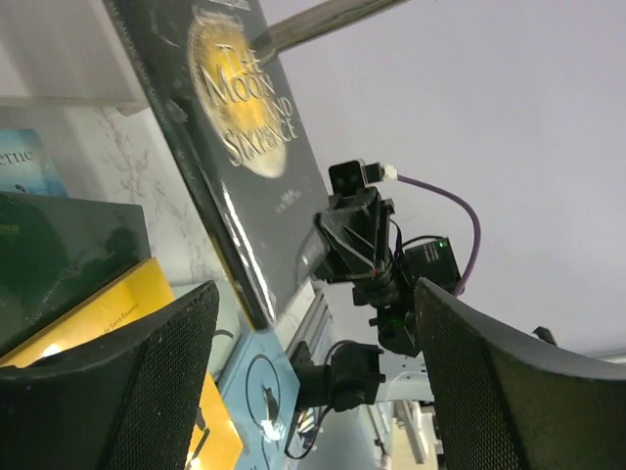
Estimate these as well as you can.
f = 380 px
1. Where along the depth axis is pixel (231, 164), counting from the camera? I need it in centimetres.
about 21.9 centimetres
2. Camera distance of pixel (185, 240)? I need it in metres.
about 0.461 metres
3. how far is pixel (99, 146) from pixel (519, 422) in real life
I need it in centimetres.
about 40.9 centimetres
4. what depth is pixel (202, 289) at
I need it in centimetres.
about 13.0 centimetres
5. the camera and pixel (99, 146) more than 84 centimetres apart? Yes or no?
no
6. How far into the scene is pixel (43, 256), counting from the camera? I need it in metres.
about 0.245 metres
